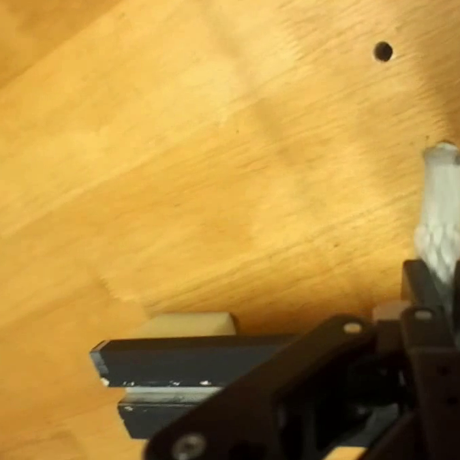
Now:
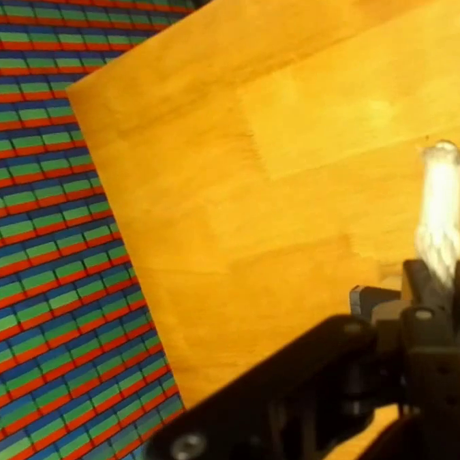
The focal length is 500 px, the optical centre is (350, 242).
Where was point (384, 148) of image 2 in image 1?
[105, 183]
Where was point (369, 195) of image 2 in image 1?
[109, 236]
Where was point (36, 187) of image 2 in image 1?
out of view
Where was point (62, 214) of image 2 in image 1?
out of view
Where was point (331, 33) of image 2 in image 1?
[8, 65]
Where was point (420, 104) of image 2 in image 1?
[125, 130]
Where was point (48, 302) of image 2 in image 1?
out of view
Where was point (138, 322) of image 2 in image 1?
out of view
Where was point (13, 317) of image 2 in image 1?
out of view
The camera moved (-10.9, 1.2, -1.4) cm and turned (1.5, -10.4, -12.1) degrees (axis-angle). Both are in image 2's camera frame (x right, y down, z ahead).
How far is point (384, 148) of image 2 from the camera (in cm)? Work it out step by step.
In image 1: (105, 183)
Lens distortion: small
Corrected for the turn = (105, 183) rotated by (-1.5, 10.4, 12.1) degrees = (224, 162)
Disparity in x = 224 − 384 = -160 px
Pixels from centre = 224 − 350 = -126 px
Depth = (focal length × move right − pixels from centre × move ahead) ÷ disparity = (500 × (-10.9) − (-126) × (-1.4)) ÷ (-160) = (-5450 − 176.4) ÷ (-160) = -5626.4 ÷ (-160) = 35.2 cm
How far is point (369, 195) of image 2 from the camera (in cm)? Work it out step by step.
In image 1: (109, 236)
Lens distortion: small
Corrected for the turn = (109, 236) rotated by (-1.5, 10.4, 12.1) degrees = (217, 211)
Disparity in x = 217 − 369 = -152 px
Pixels from centre = 217 − 350 = -133 px
Depth = (focal length × move right − pixels from centre × move ahead) ÷ disparity = (500 × (-10.9) − (-133) × (-1.4)) ÷ (-152) = (-5450 − 186.2) ÷ (-152) = -5636.2 ÷ (-152) = 37.1 cm
